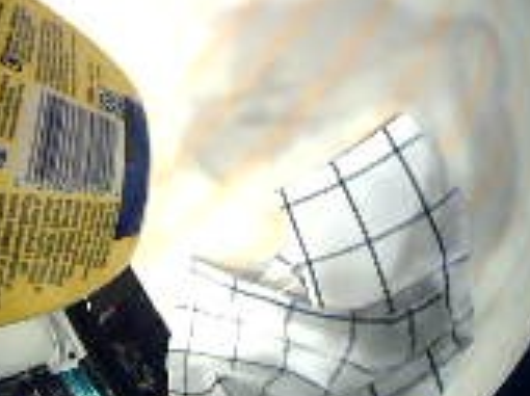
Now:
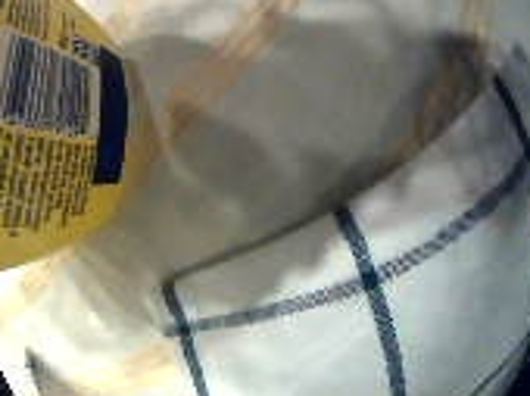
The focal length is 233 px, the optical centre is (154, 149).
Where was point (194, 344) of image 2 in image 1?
[291, 212]
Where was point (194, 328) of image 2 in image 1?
[291, 206]
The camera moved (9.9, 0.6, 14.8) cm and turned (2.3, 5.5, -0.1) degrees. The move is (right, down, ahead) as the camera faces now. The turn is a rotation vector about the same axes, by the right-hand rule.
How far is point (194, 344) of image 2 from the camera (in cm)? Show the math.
Same point in image 1: (291, 212)
Lens distortion: too large to triangulate
Depth by eye ≈ 6.1 cm
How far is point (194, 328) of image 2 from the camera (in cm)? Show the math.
Same point in image 1: (291, 206)
Lens distortion: too large to triangulate
Depth by eye ≈ 6.3 cm
